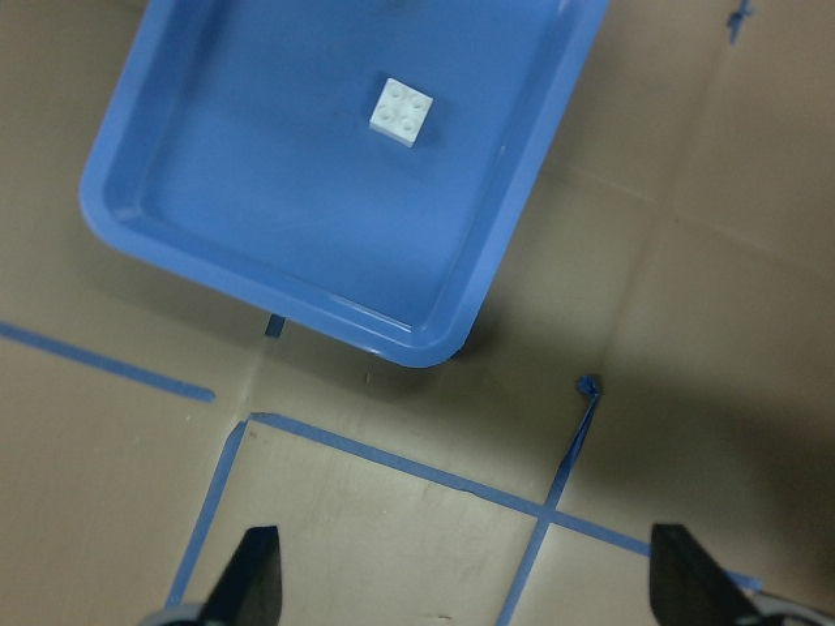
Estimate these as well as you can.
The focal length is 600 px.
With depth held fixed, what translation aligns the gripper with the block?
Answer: left 2.7 cm / up 16.5 cm
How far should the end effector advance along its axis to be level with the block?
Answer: approx. 26.0 cm
